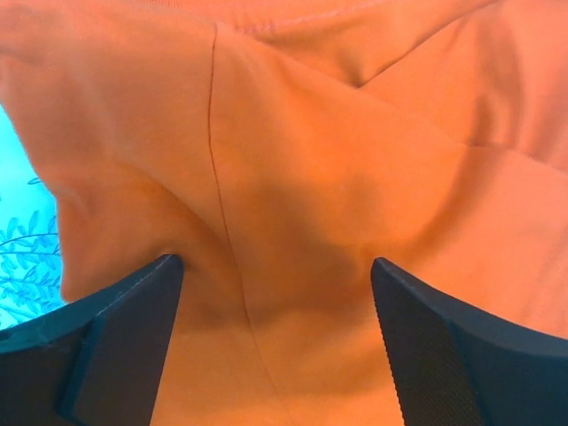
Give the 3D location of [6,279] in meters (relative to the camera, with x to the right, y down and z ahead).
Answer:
(-0.108, 0.026, 0.152)

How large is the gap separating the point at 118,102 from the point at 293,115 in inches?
2.37

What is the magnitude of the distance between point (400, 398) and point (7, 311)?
0.15 m

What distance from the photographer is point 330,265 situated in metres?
0.16

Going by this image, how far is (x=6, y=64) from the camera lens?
12.9 centimetres

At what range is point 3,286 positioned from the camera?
0.500 feet

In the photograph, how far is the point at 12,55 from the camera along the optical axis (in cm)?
12.8

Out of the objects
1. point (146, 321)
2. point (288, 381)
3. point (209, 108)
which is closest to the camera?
point (146, 321)

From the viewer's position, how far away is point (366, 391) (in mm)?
171

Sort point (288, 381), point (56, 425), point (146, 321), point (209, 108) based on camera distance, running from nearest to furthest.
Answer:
1. point (56, 425)
2. point (146, 321)
3. point (209, 108)
4. point (288, 381)

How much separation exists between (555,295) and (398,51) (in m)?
0.13

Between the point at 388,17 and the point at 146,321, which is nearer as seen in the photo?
the point at 146,321

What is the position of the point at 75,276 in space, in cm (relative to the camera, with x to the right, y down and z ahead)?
(-7.7, 2.3, 14.6)

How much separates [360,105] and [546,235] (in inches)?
4.07

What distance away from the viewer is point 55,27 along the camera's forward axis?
125 millimetres

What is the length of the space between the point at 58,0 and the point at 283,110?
79mm

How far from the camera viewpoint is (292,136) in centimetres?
14.5

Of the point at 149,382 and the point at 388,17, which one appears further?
the point at 388,17

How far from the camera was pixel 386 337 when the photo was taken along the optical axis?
0.13m

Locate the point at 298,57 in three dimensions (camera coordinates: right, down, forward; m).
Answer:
(0.005, -0.058, 0.149)

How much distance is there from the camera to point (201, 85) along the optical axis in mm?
136

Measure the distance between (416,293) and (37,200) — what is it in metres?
0.14

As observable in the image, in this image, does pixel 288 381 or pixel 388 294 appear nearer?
pixel 388 294
